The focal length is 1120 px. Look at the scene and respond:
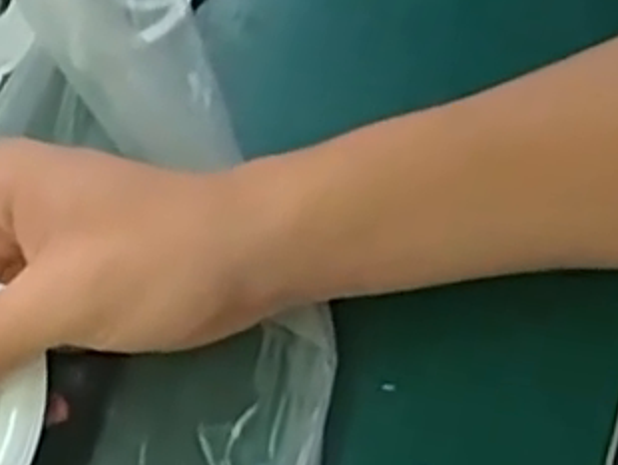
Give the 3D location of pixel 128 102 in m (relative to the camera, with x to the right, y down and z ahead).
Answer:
(-0.060, -0.043, 0.369)

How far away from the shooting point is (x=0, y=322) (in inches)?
11.51

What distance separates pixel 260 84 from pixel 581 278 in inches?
4.98

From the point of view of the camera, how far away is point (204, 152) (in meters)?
0.375

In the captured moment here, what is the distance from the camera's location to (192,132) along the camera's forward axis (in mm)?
379

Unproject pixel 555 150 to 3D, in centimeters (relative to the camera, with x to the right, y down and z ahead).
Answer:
(6.9, -2.4, 33.3)

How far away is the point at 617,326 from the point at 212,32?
17.2 centimetres

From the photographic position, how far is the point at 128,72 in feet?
1.238

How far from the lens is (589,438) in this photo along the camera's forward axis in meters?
0.362

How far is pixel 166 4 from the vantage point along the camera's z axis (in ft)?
1.329

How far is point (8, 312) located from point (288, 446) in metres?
0.104

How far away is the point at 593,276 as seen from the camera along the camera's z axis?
0.371 meters

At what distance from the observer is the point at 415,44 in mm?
420

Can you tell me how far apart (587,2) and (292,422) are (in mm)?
189

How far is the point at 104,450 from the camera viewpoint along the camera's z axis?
0.347 m

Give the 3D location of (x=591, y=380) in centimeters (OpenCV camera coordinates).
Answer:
(8.5, 4.5, 36.5)
